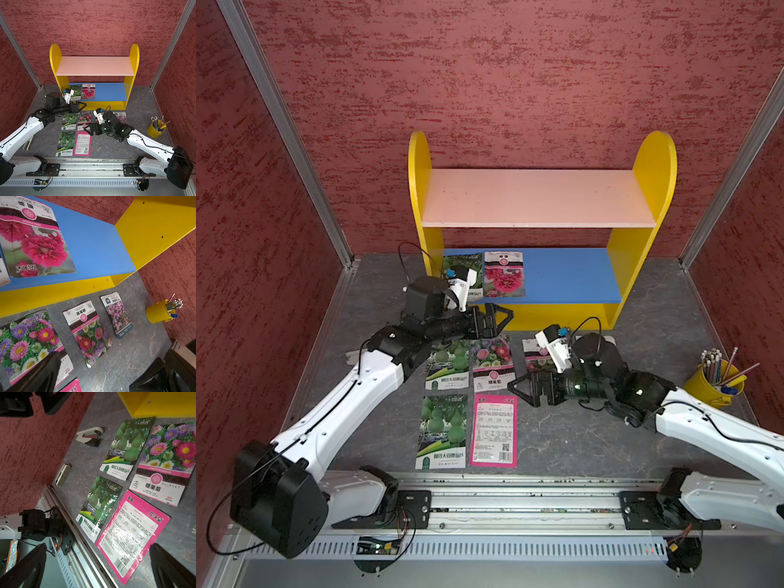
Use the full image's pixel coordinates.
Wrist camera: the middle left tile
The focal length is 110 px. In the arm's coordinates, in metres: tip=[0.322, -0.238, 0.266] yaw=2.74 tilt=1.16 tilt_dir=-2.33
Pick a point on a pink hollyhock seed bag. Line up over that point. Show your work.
Pink hollyhock seed bag: at (33, 243)
Spot straight below the gripper: (46, 364)
Gap right in the image: about -0.102 m
Gap up in the image: about 0.172 m
Image right, in the arm's axes = (cos(yaw), sin(yaw)) = (cos(2.74), sin(2.74)) = (-0.920, 0.391)
Image up, in the arm's axes = (-sin(yaw), cos(yaw)) = (-0.391, -0.920)
Move = gap right * image right + gap up * image up = -0.102 * (-0.920, 0.391) + 0.172 * (-0.391, -0.920) = (0.027, -0.198) m
Goal = tip + move = (0.322, -0.238) + (0.027, -0.198) = (0.349, -0.436) m
Distance to move = sqrt(0.027^2 + (-0.198)^2) = 0.200 m
Lined up before moving (within 0.02 m)? 0.200 >= 0.02, so no
